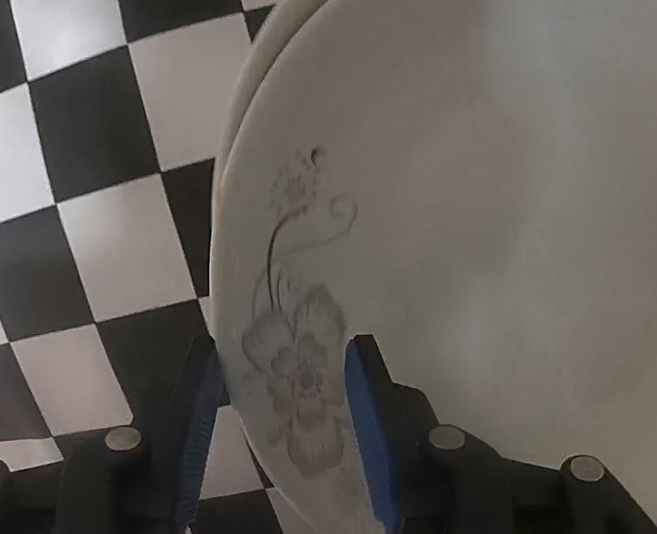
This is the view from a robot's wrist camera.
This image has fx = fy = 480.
Next, the distance between the spot at column 185, row 175 and the spot at column 441, row 507. In mm, please.
=> 129mm.
Checking: how far is the spot at column 305, row 531 from the spot at column 298, row 479 in mm?
=> 102mm.
Can you tell how far the spot at column 185, row 175 is from the camera in mm?
=> 154mm.
